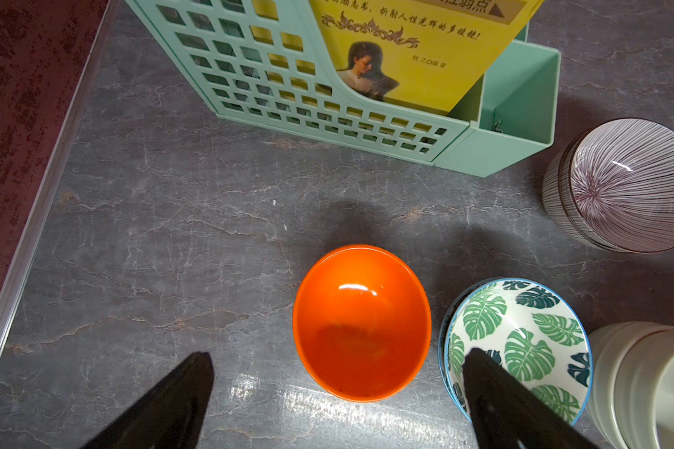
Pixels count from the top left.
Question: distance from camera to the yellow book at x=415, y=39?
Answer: 168 mm

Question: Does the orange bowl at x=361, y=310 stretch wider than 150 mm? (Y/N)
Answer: N

